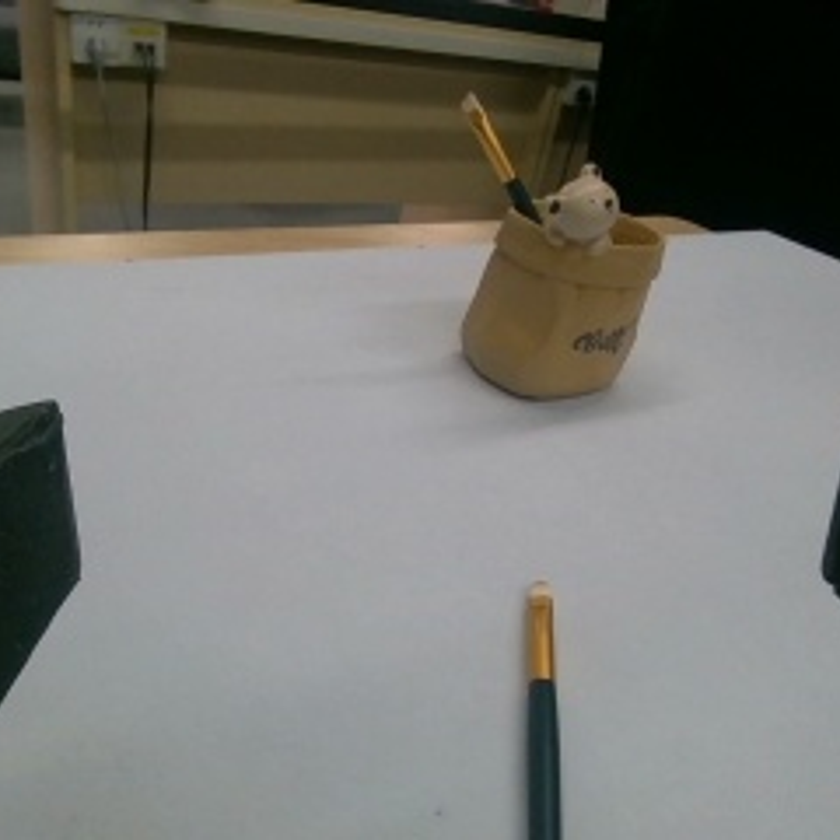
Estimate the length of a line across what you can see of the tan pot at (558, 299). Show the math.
Physical size ≈ 7.6 cm
Opposite edges: (484, 275), (636, 327)
Apparent size = √((636 − 484)² + (327 − 275)²) = 161 px
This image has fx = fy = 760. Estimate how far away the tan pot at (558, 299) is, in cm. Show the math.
Distance = focal length × physical size ÷ apparent size = 760 × 7.6 ÷ 161 = 35.9 cm
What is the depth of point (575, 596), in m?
0.251
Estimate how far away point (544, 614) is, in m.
0.233
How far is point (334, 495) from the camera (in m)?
0.278
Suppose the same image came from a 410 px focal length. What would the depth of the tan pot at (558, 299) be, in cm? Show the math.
Distance = focal length × physical size ÷ apparent size = 410 × 7.6 ÷ 161 = 19.4 cm
